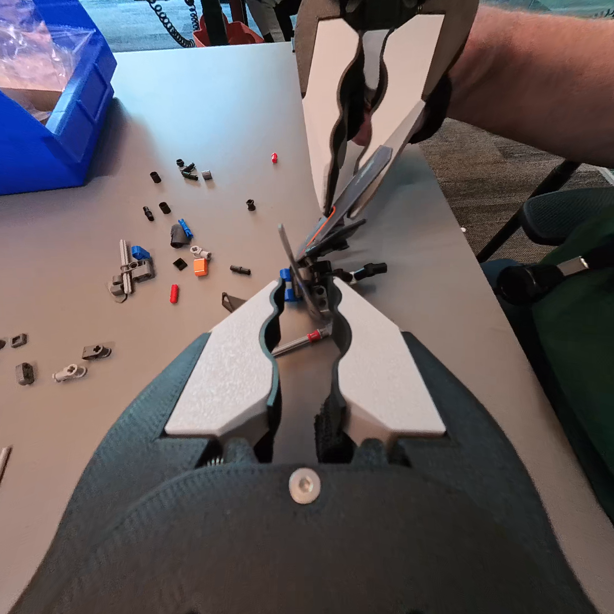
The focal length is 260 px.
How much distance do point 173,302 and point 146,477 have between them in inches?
6.37

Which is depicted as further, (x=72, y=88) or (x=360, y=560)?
(x=72, y=88)

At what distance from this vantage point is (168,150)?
286 mm

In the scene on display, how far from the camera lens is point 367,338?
0.090 m

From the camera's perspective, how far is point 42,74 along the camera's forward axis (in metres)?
0.272

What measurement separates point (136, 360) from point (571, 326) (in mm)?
278

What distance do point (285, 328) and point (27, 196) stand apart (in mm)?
296

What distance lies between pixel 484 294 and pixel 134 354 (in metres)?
0.262

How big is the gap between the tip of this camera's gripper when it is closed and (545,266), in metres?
0.161

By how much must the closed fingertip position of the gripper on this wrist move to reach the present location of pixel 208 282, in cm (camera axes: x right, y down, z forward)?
(-8.0, -0.4, 5.5)

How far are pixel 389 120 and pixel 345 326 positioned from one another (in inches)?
4.42

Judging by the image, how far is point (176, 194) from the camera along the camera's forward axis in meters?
0.254

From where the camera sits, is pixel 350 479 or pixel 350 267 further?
pixel 350 267

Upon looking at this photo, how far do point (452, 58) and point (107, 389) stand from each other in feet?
0.890

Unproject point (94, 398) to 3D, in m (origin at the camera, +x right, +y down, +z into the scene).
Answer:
(-0.138, 0.059, 0.167)

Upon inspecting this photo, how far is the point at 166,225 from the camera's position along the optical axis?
23.5 centimetres

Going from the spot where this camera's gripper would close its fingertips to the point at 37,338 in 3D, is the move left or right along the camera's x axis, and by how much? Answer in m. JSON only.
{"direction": "left", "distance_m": 0.195}

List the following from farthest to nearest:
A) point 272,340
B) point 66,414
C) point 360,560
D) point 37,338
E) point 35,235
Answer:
point 35,235 > point 37,338 > point 66,414 > point 272,340 > point 360,560

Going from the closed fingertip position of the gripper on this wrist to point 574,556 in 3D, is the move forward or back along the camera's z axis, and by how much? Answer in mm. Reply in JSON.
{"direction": "back", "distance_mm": 23}

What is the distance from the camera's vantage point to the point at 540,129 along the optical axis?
227 millimetres

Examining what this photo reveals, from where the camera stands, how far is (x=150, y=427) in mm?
63

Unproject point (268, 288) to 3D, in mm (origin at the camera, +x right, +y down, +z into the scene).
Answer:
(-18, -9, 121)

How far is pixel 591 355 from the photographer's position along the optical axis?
0.140 metres

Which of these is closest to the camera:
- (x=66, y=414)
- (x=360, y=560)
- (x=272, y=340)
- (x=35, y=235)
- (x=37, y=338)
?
(x=360, y=560)

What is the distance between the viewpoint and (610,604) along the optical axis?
0.121m

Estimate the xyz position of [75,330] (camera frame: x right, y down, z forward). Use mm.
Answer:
(-170, 17, 189)

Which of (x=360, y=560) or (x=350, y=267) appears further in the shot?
(x=350, y=267)
